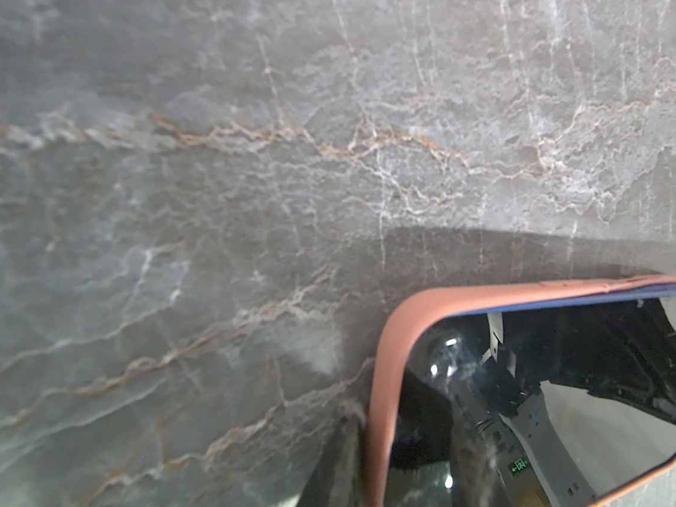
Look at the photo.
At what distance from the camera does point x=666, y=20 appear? Depth: 126 millimetres.
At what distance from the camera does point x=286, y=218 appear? Depth: 89 millimetres.
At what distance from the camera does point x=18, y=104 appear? Depth: 71 millimetres.
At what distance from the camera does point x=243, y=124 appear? Depth: 83 millimetres.
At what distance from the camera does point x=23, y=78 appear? Depth: 71 millimetres.
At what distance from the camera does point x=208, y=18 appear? Depth: 77 millimetres.
